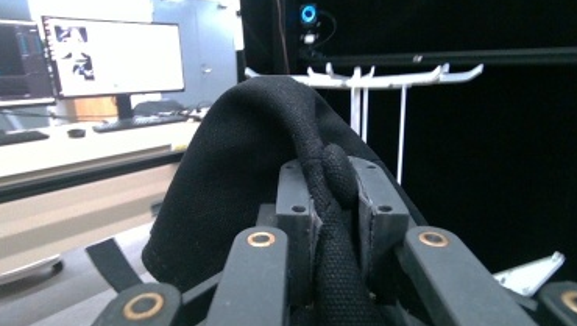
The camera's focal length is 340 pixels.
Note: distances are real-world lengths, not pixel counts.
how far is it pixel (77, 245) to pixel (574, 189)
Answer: 1.75 m.
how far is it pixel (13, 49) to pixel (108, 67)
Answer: 0.36 m.
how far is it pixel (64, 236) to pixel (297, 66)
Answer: 1.21 m.
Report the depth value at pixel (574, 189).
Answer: 0.99 m.
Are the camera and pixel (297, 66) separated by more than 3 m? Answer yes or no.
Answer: No.
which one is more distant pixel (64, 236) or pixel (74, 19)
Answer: Pixel (74, 19).
